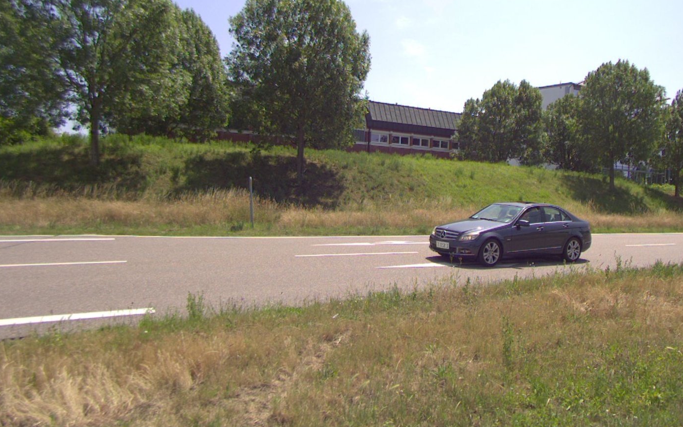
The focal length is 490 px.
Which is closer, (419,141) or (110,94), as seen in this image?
(110,94)

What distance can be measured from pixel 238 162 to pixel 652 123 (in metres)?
37.9

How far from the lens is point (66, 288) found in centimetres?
726

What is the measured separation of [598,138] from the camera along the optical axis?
40544 millimetres

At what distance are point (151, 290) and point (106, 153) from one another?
20268mm

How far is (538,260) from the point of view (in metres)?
11.2

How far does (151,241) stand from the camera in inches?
470

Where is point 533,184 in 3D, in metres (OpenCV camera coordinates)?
(14.31, -2.08, 34.99)

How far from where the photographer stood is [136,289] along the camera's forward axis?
721 cm

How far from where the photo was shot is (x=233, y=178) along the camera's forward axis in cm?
2570

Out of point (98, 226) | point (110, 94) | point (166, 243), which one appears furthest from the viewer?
point (110, 94)

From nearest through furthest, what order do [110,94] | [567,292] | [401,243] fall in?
[567,292]
[401,243]
[110,94]

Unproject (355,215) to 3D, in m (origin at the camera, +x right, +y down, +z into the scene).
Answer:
(0.55, 0.05, 18.36)

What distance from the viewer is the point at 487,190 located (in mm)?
31297

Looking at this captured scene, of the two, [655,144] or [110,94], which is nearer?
[110,94]

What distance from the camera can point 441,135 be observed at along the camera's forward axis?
5267cm

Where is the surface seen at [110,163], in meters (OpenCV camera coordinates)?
(-10.97, -2.33, 24.33)

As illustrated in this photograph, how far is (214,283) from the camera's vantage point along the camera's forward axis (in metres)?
7.77

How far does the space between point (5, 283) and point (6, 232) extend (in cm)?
681

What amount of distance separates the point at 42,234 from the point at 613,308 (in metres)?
13.0

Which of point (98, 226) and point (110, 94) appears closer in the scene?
point (98, 226)

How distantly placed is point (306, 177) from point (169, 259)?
1799 centimetres

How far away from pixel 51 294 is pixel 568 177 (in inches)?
1548
